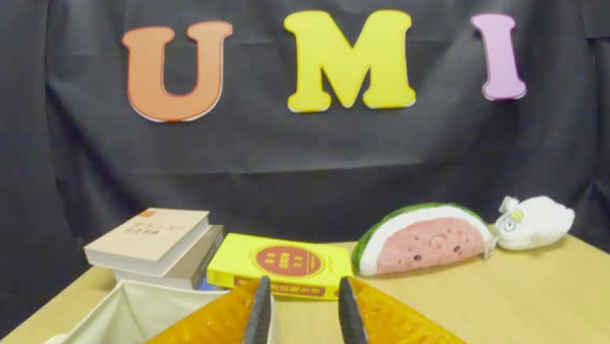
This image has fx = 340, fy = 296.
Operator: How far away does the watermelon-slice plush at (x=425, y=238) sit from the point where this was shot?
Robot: roughly 25.1 inches
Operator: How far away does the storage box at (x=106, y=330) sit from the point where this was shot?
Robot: roughly 11.7 inches
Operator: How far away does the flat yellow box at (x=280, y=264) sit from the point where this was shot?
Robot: roughly 24.5 inches
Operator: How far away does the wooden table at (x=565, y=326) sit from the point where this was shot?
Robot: roughly 14.5 inches
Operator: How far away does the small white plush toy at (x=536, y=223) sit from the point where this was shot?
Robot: roughly 24.4 inches
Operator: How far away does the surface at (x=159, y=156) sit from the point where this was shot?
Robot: roughly 36.3 inches
